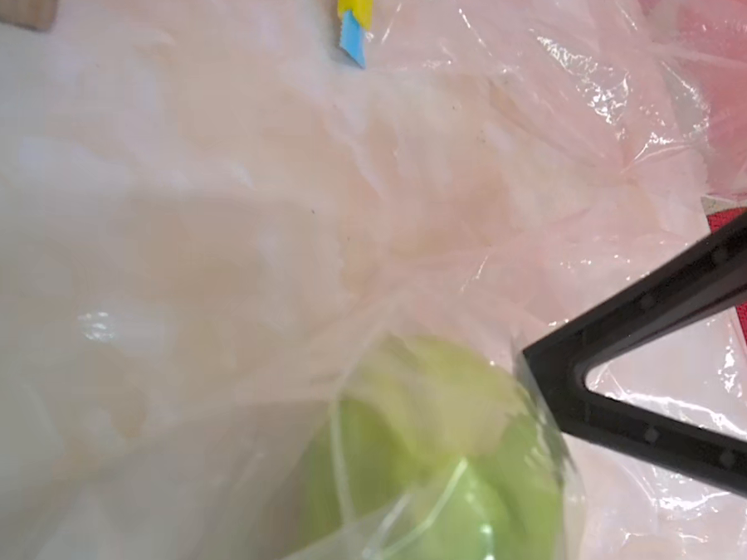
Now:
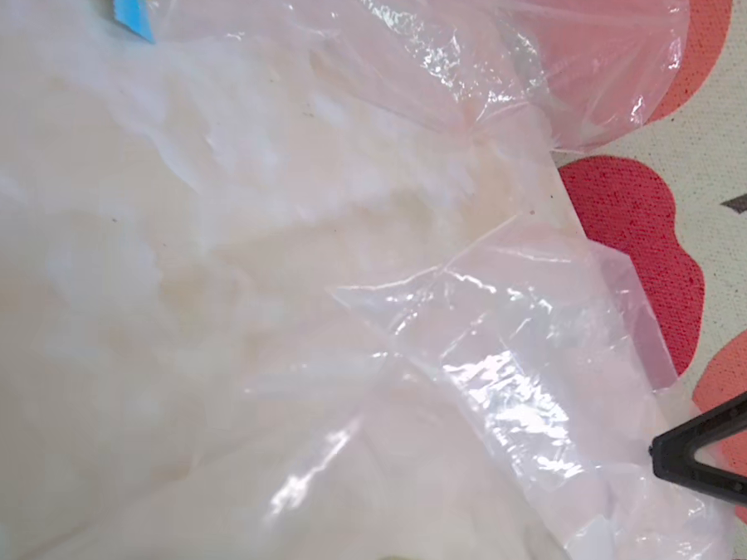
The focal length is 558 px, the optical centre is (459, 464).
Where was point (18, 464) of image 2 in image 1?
[214, 400]
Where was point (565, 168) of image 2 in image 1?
[714, 216]
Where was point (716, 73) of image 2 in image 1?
out of view
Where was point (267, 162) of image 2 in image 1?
[441, 177]
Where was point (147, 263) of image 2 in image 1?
[333, 251]
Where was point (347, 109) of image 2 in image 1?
[515, 138]
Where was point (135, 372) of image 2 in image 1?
[311, 342]
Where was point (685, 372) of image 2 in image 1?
out of view
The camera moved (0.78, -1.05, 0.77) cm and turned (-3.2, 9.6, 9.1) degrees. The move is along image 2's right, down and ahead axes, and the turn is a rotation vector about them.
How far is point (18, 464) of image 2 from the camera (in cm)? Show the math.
Match in image 1: (214, 400)
Lens distortion: small
Without the rotation = (214, 400) rotated by (3.2, -9.6, -9.1) degrees = (80, 412)
Shift in x = 80 − 18 = 62 px
Pixels from centre = 80 − 459 = -379 px
Depth = (focal length × move right − pixels from centre × move ahead) / shift = (558 × 0.78 − (-379) × 0.77) / 62 = (435.24 − (-291.83)) / 62 = 727.07 / 62 = 11.7 cm
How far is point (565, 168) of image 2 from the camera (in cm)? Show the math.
Match in image 1: (714, 216)
Lens distortion: small, but non-square pixels can throw off triangulation
Depth by eye ≈ 44.2 cm
